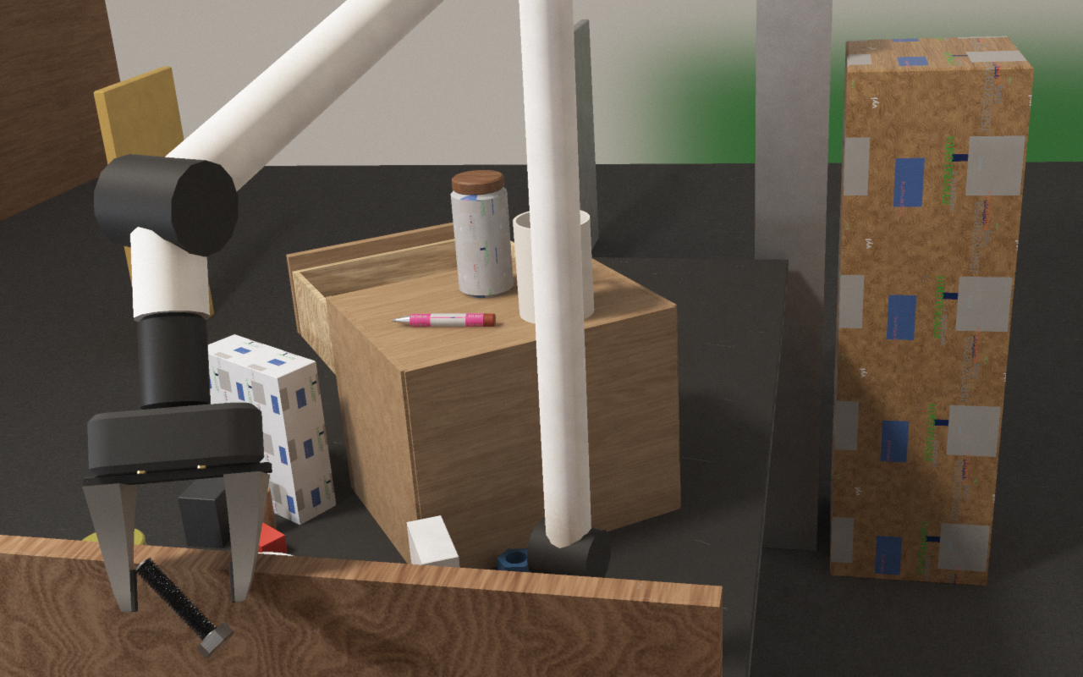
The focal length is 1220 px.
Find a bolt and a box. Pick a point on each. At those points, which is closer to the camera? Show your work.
Bolt: pixel (185, 608), depth ~ 70.0 cm
Box: pixel (283, 420), depth ~ 146.2 cm
Comparison: 70.0 < 146.2
Closer to the camera: bolt
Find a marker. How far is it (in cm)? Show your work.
Pixel: (448, 320)
Edges: (391, 319), (495, 319)
Size in the image = 495 - 391 = 104 px
Actual size ~ 12.1 cm
Distance = focal length * actual size / size in the image = 1220 * 12.1 / 104 = 141.9 cm
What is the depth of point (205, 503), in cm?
145.6
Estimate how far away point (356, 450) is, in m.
1.53
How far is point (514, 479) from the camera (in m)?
1.38
